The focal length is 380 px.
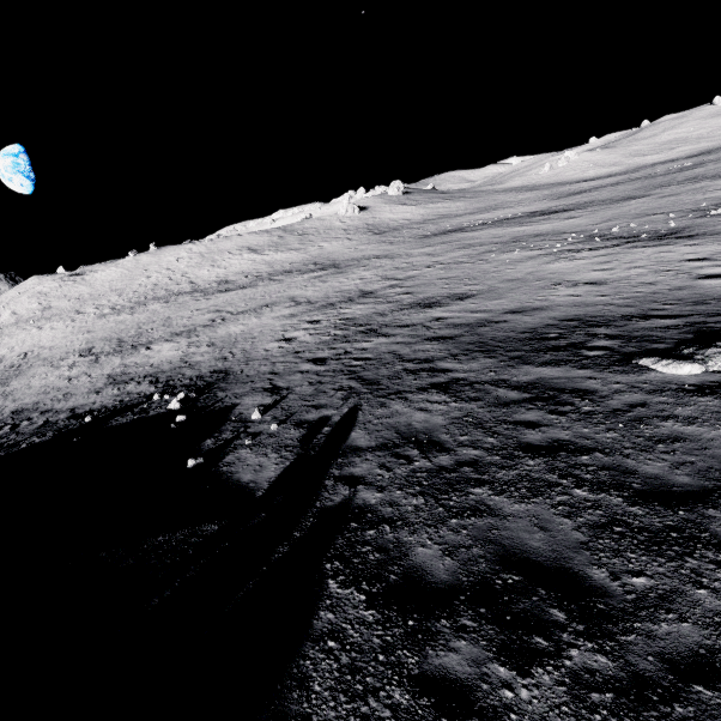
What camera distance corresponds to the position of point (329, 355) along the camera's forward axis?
1657 centimetres

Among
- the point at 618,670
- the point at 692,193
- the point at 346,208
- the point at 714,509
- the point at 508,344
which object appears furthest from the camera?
the point at 346,208

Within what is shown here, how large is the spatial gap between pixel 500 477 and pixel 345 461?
3.17 m

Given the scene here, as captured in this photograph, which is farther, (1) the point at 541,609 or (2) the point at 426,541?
(2) the point at 426,541

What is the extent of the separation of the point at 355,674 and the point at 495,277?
75.0ft

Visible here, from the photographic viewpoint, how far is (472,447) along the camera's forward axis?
797 centimetres

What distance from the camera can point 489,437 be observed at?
8.21 m

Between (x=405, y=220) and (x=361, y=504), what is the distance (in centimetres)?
6542

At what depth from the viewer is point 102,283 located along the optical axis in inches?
2334

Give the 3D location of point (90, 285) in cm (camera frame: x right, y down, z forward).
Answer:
(-4197, -1161, 5981)

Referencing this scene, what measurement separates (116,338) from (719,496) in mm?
39304

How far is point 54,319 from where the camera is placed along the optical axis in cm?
4855

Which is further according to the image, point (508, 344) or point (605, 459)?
point (508, 344)

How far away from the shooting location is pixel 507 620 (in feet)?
14.2

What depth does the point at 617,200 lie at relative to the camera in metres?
42.0

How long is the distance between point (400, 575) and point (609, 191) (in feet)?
202

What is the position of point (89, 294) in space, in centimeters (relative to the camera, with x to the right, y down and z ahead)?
(-3919, -958, 5559)

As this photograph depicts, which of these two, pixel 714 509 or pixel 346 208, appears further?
pixel 346 208

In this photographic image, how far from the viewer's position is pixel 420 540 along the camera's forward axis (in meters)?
5.74

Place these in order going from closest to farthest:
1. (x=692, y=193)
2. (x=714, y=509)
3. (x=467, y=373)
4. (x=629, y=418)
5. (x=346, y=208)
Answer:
(x=714, y=509) → (x=629, y=418) → (x=467, y=373) → (x=692, y=193) → (x=346, y=208)

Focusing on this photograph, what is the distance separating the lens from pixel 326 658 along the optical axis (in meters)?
4.29

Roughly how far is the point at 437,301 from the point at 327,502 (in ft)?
53.9

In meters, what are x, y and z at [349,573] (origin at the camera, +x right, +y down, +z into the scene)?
(-0.16, 3.02, 5.40)
